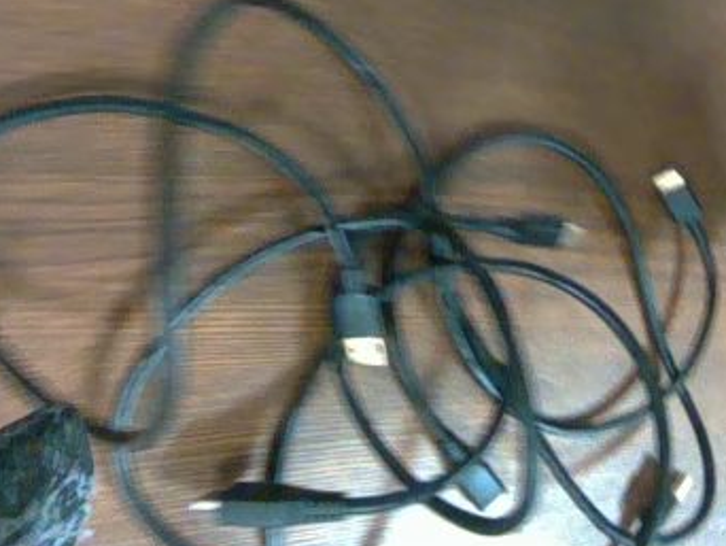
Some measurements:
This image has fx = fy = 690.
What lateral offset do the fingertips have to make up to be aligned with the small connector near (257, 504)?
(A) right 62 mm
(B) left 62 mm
(B) left 62 mm
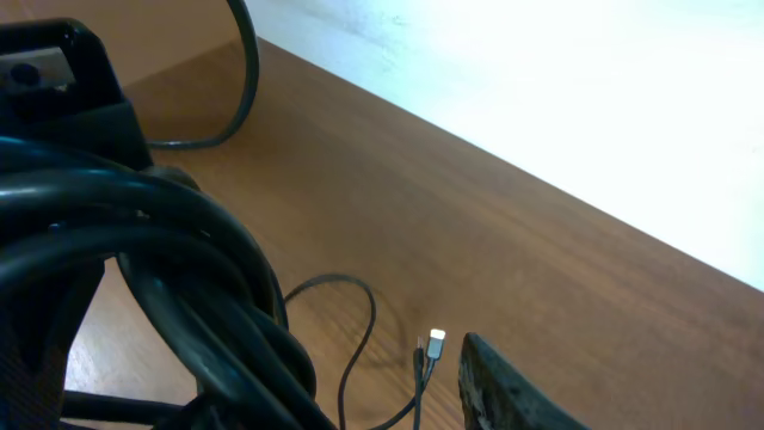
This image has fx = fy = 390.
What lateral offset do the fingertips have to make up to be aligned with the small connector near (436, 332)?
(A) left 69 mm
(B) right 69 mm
(B) right 69 mm
